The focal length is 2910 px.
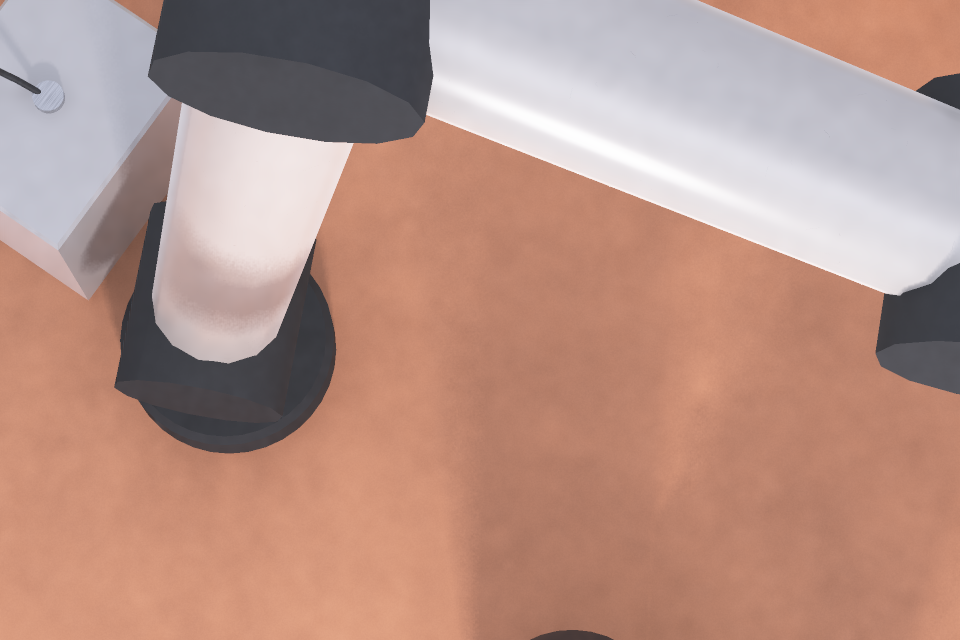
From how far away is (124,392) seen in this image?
1.494 meters

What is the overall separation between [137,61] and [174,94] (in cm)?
58.6

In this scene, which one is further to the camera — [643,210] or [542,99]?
[643,210]

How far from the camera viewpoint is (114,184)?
1.498 m

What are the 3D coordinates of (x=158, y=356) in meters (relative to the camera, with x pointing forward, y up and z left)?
(1.449, -0.018, 0.160)

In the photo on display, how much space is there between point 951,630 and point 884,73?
12.26 inches

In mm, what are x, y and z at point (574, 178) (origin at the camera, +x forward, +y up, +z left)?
(1609, 78, -52)

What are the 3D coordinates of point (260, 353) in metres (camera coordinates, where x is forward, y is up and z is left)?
(1.457, -0.017, 0.110)

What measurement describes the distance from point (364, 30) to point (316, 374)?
69.2 cm

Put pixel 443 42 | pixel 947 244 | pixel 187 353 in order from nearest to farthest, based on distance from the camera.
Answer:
pixel 443 42
pixel 947 244
pixel 187 353

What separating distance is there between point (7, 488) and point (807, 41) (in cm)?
50.5

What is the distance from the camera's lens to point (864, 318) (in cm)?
159.3

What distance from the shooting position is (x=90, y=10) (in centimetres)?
150.3

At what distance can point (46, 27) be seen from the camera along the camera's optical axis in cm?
150.1

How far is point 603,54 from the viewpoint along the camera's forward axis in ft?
2.987

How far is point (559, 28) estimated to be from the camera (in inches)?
35.65

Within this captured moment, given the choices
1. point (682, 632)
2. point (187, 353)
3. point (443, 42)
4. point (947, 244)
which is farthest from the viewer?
point (682, 632)

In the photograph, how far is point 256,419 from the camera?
1.504 metres

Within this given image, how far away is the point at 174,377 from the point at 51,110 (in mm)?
158

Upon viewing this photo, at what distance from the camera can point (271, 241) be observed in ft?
3.837

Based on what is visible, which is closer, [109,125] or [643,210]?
[109,125]

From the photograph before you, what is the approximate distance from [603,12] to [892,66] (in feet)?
2.420

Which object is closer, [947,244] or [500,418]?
[947,244]
